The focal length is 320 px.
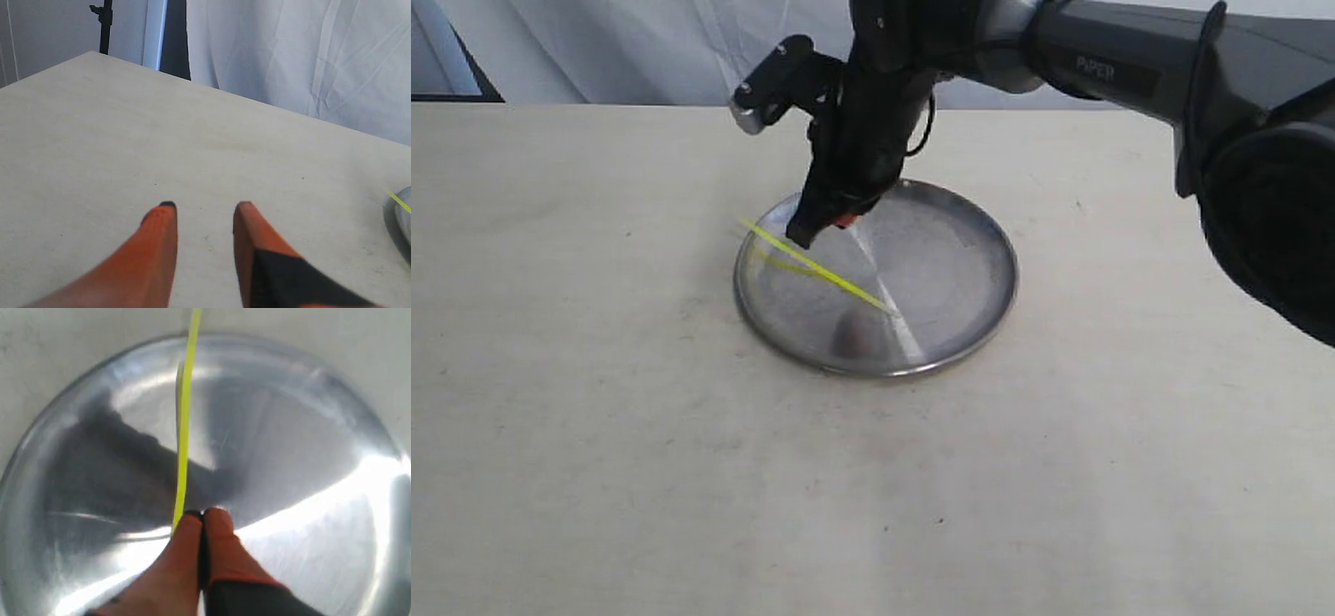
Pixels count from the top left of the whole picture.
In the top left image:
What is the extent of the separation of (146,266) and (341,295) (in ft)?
0.138

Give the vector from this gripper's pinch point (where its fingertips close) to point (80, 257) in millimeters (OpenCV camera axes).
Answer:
(-115, 76, 171)

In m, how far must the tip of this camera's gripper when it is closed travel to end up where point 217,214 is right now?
0.251

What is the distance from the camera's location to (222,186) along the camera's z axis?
404 mm

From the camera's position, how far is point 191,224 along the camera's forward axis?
1.133ft

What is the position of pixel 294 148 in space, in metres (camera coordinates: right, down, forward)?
(0.144, 0.014, 0.509)

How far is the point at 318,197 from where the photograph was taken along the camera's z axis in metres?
0.420

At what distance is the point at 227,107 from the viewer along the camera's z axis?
588mm

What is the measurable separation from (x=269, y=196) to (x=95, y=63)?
443 millimetres

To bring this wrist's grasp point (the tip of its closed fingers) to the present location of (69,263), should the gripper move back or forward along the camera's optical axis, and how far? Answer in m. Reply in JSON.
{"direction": "forward", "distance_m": 0.165}

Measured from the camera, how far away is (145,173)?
1.308ft

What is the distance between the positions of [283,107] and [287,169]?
0.363 meters

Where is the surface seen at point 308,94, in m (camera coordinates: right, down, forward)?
(0.251, -0.108, 0.761)

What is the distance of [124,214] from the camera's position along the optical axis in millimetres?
340

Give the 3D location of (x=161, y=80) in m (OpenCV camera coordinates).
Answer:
(-0.087, -0.118, 0.632)

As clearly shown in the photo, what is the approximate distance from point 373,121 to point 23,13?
1120 millimetres

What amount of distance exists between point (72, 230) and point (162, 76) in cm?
40.2

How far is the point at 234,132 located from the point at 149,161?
162 mm

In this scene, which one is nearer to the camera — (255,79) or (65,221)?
(65,221)

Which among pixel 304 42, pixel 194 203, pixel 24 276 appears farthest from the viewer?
pixel 304 42

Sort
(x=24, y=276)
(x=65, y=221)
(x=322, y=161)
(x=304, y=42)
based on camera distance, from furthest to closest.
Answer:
1. (x=304, y=42)
2. (x=322, y=161)
3. (x=65, y=221)
4. (x=24, y=276)

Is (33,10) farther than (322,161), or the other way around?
(33,10)

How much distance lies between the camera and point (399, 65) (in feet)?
2.240

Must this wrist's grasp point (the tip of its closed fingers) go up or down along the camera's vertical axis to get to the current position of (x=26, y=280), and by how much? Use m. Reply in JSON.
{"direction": "down", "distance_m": 0.085}

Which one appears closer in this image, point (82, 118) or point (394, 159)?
point (82, 118)

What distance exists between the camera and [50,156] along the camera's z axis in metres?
0.393

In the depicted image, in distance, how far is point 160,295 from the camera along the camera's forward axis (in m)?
0.084
